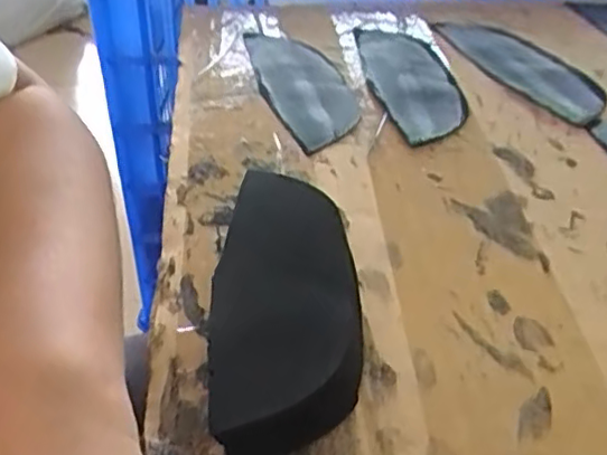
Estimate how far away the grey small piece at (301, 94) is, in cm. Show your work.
Edges: (248, 33), (332, 144)
Real span ≈ 7.8 cm
Apparent span = √((332 - 248)² + (144 - 33)²) = 139 px
Focal length ≈ 680 px
Depth = focal length · real span / apparent span = 680 · 7.8 / 139 = 38.2 cm
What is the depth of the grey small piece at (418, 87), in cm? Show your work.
Edges: (357, 28), (435, 141)
Real span ≈ 7.8 cm
Apparent span = √((435 - 357)² + (141 - 28)²) = 137 px
Depth = focal length · real span / apparent span = 680 · 7.8 / 137 = 38.7 cm
